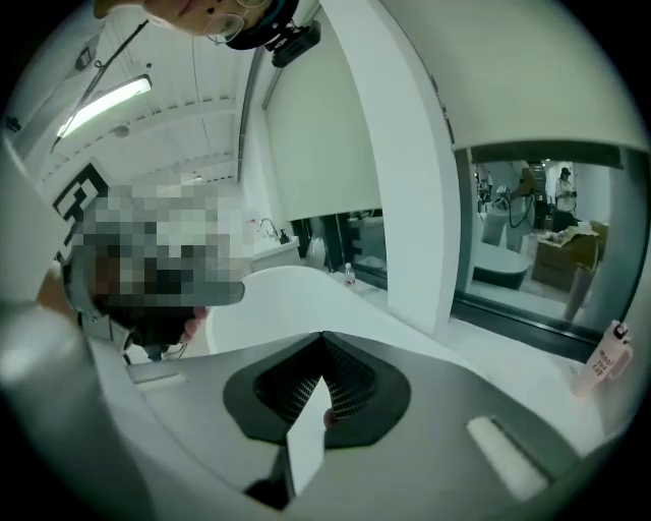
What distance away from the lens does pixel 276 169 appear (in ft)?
5.22

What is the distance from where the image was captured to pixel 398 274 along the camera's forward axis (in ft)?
1.75

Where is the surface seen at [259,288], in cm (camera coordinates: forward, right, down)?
(90.4, -40.0, 19.9)

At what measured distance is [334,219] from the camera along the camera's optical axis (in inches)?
49.42

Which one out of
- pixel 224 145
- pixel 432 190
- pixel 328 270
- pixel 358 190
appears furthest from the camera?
pixel 224 145

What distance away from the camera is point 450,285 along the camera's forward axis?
16.79 inches

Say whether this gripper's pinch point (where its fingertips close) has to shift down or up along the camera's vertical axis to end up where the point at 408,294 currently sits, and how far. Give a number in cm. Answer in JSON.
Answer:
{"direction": "down", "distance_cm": 8.6}

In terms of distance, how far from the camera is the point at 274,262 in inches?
44.67

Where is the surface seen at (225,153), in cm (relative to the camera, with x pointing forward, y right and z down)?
(263.4, -215.4, -224.8)

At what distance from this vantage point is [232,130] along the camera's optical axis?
199.0 centimetres

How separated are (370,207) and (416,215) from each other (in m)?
0.29

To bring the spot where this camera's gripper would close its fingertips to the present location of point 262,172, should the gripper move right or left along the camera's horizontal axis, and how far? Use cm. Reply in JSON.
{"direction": "left", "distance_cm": 69.3}

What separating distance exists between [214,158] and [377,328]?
4.09 meters

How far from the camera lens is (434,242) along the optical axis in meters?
0.39

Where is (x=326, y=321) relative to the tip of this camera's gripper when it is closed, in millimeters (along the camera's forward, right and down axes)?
(708, 16, 305)

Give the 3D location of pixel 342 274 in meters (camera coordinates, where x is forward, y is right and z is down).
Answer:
(1.277, 0.149, 0.149)

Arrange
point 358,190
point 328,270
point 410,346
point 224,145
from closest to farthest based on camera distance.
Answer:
point 410,346 < point 358,190 < point 328,270 < point 224,145

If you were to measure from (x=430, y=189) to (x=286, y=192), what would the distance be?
1444 mm

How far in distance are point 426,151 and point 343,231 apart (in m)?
0.96

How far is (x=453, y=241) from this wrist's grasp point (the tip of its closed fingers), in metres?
0.49

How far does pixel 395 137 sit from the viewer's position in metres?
0.38

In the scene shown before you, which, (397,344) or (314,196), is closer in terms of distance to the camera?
(397,344)

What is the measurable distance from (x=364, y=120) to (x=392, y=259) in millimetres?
615

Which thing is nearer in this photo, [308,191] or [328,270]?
[308,191]

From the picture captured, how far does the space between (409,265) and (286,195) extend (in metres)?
1.45

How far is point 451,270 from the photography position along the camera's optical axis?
0.41 metres

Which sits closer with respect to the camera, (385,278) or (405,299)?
(405,299)
